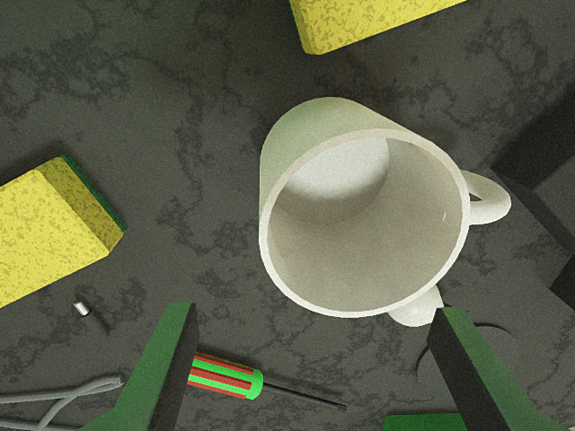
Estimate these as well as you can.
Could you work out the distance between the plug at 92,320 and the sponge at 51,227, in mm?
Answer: 89
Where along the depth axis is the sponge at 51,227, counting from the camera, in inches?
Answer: 7
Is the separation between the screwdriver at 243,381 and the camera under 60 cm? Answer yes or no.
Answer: yes
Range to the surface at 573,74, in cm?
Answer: 19
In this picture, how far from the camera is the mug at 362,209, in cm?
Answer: 22
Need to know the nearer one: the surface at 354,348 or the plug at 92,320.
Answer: plug at 92,320
